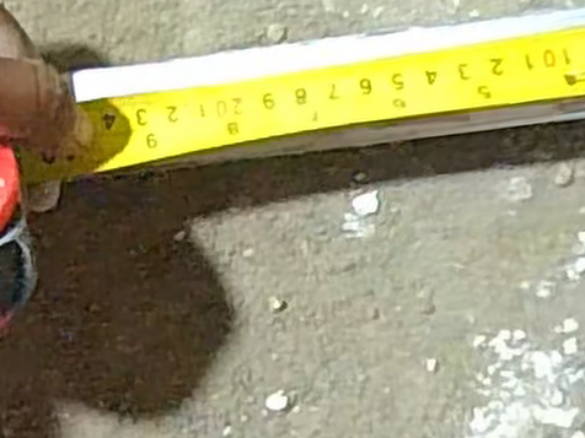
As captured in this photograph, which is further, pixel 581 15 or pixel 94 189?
pixel 94 189

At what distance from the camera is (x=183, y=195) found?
33.6 centimetres

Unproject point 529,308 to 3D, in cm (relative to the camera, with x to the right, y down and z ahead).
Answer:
(8.2, 3.1, 35.4)

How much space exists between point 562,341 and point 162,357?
14.3cm

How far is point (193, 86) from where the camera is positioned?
290mm

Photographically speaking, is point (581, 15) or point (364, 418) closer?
point (581, 15)

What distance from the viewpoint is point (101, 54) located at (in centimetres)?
32.5

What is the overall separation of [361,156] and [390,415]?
0.10 m

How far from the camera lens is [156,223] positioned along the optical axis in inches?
13.30

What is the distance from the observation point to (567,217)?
0.35 m

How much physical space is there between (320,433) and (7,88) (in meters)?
0.19

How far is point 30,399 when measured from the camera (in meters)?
0.35

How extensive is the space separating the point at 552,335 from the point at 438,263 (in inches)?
1.86

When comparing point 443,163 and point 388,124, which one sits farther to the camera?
point 443,163

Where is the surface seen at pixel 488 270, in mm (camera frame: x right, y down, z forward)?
(68, 18, 352)

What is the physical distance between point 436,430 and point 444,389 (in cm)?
1.6

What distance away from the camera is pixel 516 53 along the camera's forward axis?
29.7 cm

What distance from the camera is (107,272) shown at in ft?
1.11

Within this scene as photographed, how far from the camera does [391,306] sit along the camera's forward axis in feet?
1.16

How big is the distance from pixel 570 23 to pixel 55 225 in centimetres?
18.2

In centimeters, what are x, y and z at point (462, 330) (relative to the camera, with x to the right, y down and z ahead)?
(6.0, 4.0, 35.5)
